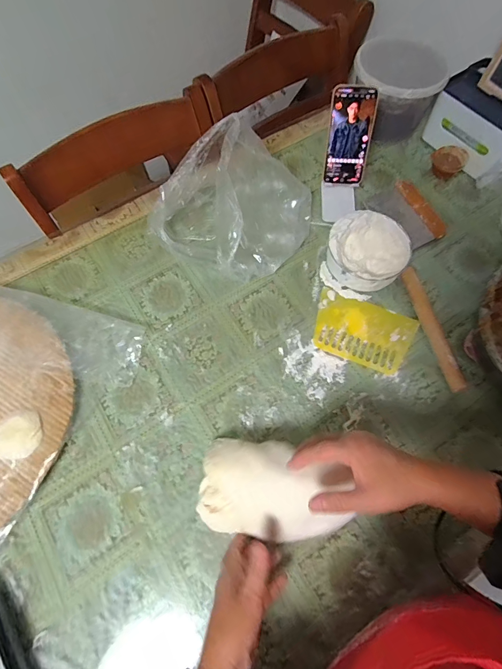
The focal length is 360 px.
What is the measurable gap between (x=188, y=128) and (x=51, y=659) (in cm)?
87.0

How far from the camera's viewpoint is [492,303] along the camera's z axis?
52.2cm

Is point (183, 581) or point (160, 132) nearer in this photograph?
point (183, 581)

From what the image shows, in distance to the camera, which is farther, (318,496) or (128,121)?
(128,121)

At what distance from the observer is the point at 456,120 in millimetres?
687

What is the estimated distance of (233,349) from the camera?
23.80 inches

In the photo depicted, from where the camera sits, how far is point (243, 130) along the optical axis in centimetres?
60.8

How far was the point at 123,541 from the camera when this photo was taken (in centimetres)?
50.5

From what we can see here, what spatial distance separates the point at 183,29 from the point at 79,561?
170.1 cm

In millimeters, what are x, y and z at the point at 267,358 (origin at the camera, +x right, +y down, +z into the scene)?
(29, 39, 597)

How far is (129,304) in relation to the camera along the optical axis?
0.64 meters

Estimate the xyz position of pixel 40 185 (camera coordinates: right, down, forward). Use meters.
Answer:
(-0.383, -0.273, 0.667)

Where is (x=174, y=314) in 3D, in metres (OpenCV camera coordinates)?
(-0.132, -0.036, 0.632)

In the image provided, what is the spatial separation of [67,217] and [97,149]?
0.81 m

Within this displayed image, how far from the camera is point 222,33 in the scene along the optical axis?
1.33m

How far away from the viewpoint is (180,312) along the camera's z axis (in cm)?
63.3

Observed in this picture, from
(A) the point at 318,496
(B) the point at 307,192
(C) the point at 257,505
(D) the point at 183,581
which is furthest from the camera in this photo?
(B) the point at 307,192

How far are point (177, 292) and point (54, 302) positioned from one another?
0.20 metres

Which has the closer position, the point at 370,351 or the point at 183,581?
the point at 183,581

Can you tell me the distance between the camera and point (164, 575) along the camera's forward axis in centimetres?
49.0

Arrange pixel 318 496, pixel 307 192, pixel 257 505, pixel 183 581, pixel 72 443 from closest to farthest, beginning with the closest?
pixel 318 496 < pixel 257 505 < pixel 183 581 < pixel 72 443 < pixel 307 192

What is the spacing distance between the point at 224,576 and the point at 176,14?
175.1cm

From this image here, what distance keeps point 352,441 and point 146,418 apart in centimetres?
32.5
